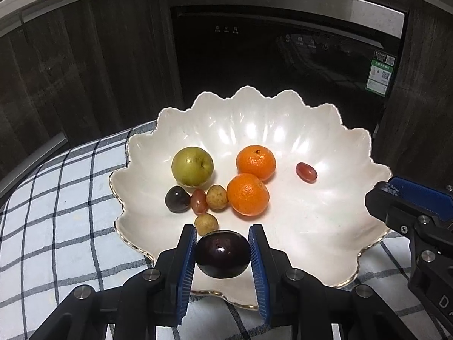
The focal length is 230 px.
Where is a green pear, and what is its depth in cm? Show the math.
Position in the image: (192, 166)
Opposite edges: (171, 169), (213, 165)
Apparent size = sqrt((213 - 171)**2 + (169 - 165)**2) = 42 px
Actual size ~ 4.9 cm
Distance from the camera = focal length * actual size / apparent size = 230 * 4.9 / 42 = 26.8 cm
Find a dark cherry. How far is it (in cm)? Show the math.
Position in the image: (176, 199)
Opposite edges: (167, 192), (188, 210)
Apparent size = sqrt((188 - 167)**2 + (210 - 192)**2) = 28 px
Actual size ~ 2.9 cm
Distance from the camera = focal length * actual size / apparent size = 230 * 2.9 / 28 = 23.8 cm
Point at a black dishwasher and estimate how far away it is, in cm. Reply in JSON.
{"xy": [285, 59], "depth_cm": 45.5}
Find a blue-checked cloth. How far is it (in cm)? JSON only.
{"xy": [48, 217], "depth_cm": 25.7}
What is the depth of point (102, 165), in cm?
32.8
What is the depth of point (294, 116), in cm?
30.5
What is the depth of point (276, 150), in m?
0.313
